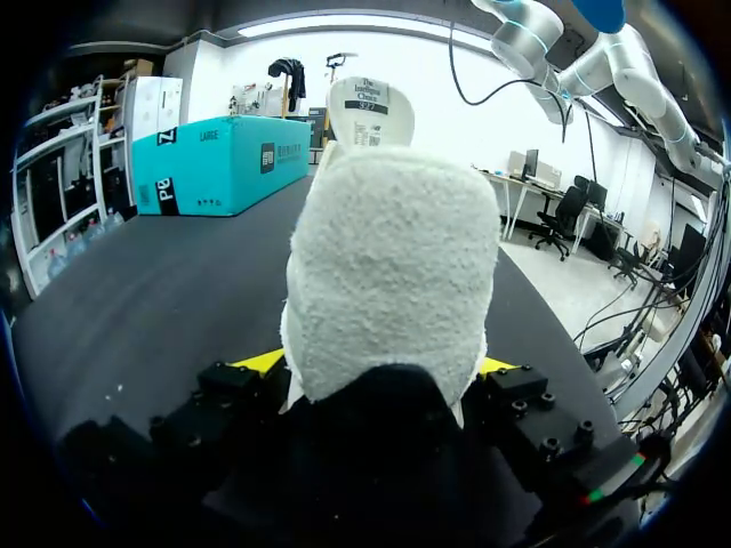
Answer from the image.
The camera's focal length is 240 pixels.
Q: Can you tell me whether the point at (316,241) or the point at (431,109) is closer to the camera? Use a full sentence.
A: Comparing the point at (316,241) and the point at (431,109), the smaller distance from the camera belongs to the point at (316,241).
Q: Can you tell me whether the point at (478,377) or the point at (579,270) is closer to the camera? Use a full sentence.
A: Comparing the point at (478,377) and the point at (579,270), the smaller distance from the camera belongs to the point at (478,377).
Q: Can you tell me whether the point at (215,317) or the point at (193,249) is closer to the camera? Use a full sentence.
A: Comparing the point at (215,317) and the point at (193,249), the smaller distance from the camera belongs to the point at (215,317).
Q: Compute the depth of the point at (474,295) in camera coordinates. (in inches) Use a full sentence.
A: The distance between the lens and the point at (474,295) is 2.3 inches.
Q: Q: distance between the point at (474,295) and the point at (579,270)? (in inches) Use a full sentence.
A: The Euclidean distance from the point at (474,295) to the point at (579,270) measures 132.6 inches.
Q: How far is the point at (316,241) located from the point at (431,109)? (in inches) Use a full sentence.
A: The distance separating the point at (316,241) and the point at (431,109) is roughly 127.9 inches.
